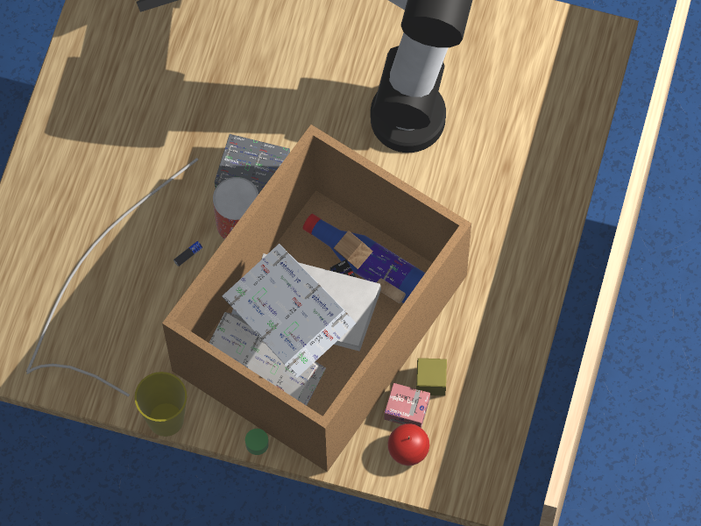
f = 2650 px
is the camera less than 20 ft away from the cylinder at (257, 441)
(yes/no)
yes
Where along the depth axis is the cube at (353, 249), counting from the camera? [feet] No need to be exact.
14 ft
i need the depth for the battery at (187, 253)
[feet] No need to be exact.
14 ft
distance from camera to the surface at (428, 117)? [feet] No need to be exact.
14 ft
Work out how far the surface at (268, 220) is from the camera's viewpoint. [feet] No need to be exact.
14 ft
Could you estimate how far the surface at (413, 410) is from the camera? [feet] No need to be exact.
14 ft
The surface at (323, 251) — depth? [feet] No need to be exact.
14 ft
